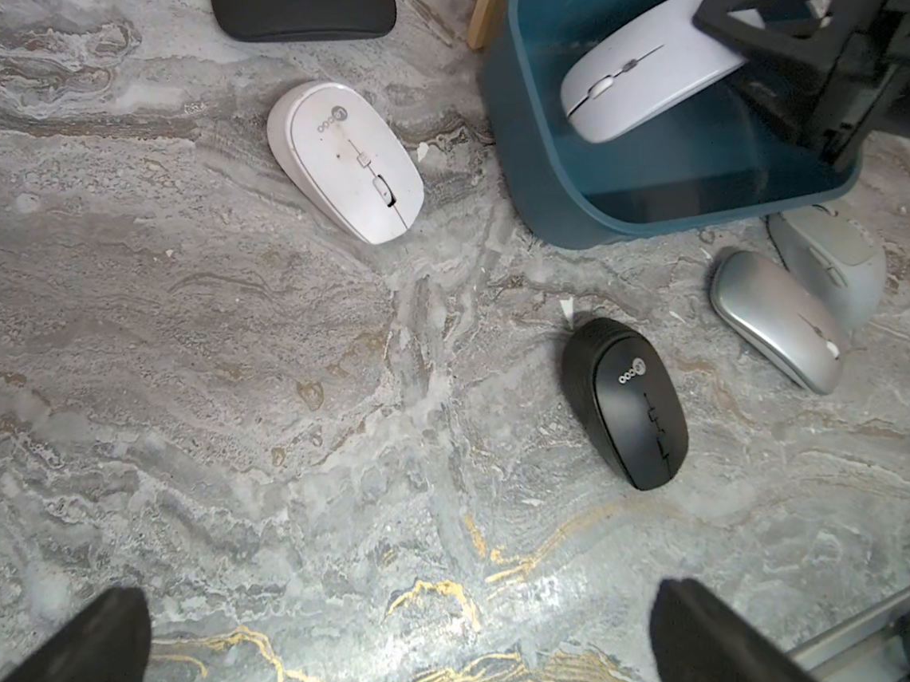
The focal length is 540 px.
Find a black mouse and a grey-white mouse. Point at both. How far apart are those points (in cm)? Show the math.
Black mouse: pixel (618, 391), depth ≈ 29.8 cm
Grey-white mouse: pixel (762, 301), depth ≈ 35.4 cm
Offset across the image ≈ 12.6 cm
Depth offset = 35.4 - 29.8 = 5.6 cm
Total distance = √(offset across the image² + depth offset²) = √(12.6² + 5.6²) = 13.8 cm
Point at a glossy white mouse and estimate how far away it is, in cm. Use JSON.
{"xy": [831, 251], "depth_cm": 36.1}
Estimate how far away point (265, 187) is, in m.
0.300
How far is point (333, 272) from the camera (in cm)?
29.9
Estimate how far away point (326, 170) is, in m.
0.284
